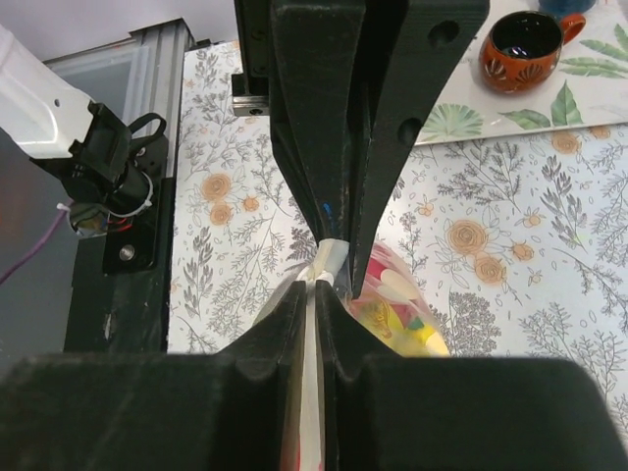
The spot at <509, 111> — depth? 44.7 cm
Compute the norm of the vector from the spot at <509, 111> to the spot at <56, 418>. 51.3 cm
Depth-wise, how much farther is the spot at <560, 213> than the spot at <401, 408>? 36.6 cm
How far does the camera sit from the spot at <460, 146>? 44.8 cm
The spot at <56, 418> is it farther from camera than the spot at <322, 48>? No
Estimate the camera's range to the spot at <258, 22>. 11.1 cm
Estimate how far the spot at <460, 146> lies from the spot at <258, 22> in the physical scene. 38.8 cm
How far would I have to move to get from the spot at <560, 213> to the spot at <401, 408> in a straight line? 44.5 cm
